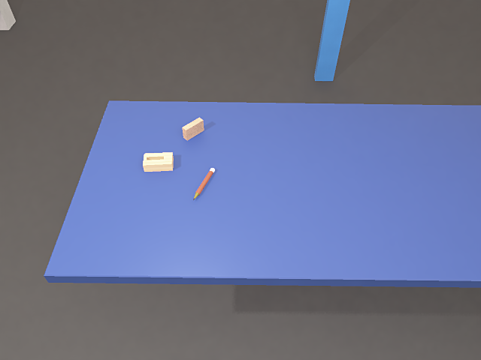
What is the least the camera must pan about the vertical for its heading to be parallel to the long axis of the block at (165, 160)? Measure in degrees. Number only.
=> 85
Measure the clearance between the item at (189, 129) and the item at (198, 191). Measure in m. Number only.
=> 0.121
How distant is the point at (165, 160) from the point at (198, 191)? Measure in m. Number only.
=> 0.116
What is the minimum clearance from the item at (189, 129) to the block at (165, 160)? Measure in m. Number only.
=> 0.070
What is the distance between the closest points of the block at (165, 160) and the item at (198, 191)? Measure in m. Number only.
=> 0.082
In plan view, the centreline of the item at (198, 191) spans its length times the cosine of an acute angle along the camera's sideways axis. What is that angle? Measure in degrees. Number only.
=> 67
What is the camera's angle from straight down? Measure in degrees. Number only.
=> 42
